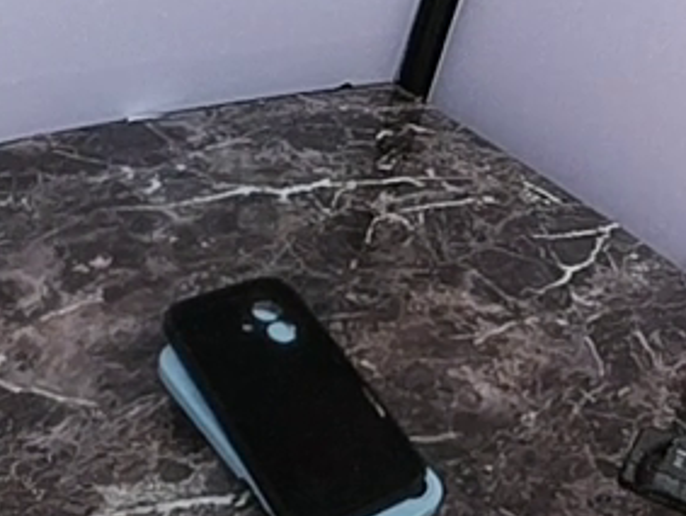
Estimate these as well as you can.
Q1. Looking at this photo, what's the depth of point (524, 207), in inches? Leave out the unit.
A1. 28.2

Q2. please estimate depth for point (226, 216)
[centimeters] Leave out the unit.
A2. 58.5

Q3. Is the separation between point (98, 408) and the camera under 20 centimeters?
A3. no

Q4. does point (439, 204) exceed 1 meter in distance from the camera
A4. no

